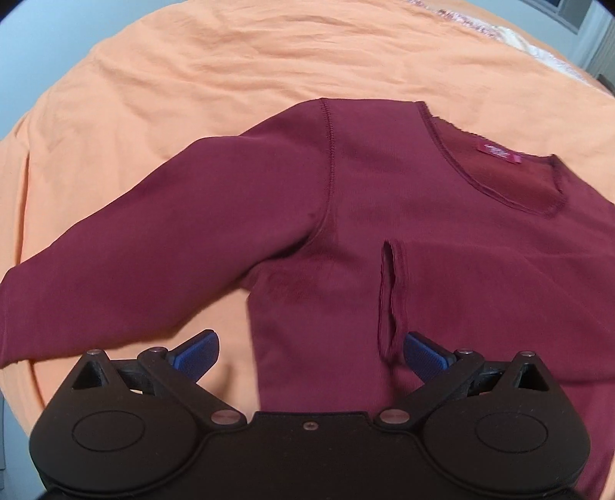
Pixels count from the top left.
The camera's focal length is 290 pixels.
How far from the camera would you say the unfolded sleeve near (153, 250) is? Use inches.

8.0 inches

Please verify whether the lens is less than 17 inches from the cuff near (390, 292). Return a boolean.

true

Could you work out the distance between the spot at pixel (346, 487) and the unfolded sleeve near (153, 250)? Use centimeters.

21.4 centimeters

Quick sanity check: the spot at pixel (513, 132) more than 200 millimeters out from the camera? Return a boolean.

true

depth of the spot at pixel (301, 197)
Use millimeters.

224 millimeters

